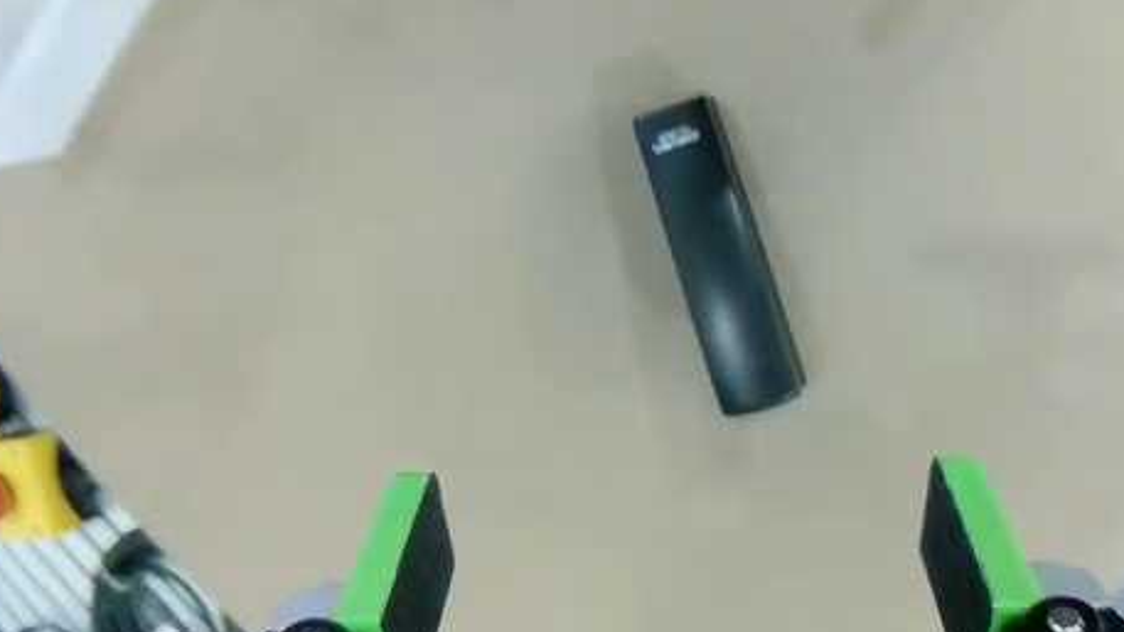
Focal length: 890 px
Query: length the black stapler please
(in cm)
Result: 10.8 cm.
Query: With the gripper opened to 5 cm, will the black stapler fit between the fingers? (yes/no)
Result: Yes.
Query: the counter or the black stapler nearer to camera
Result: The black stapler.
